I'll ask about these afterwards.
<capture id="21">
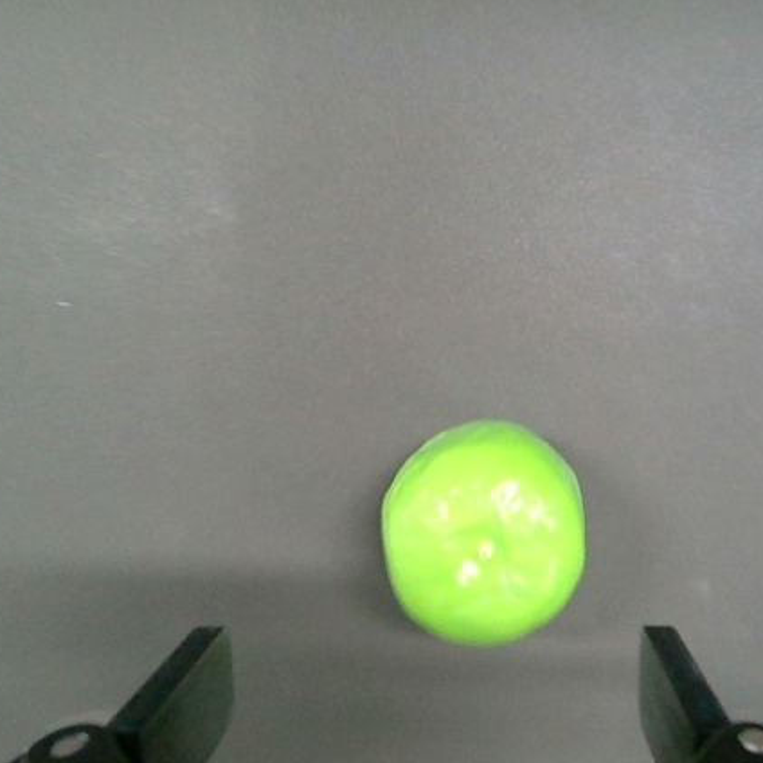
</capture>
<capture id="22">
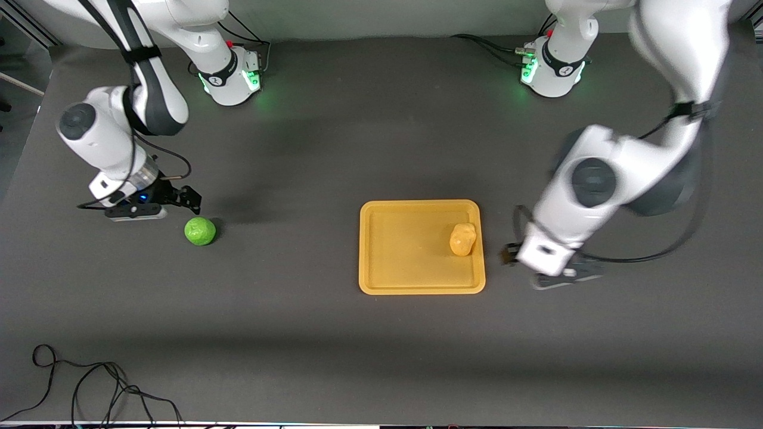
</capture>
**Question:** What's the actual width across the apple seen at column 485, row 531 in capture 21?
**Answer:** 0.069 meters.

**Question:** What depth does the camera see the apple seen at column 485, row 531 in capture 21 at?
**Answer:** 0.225 meters.

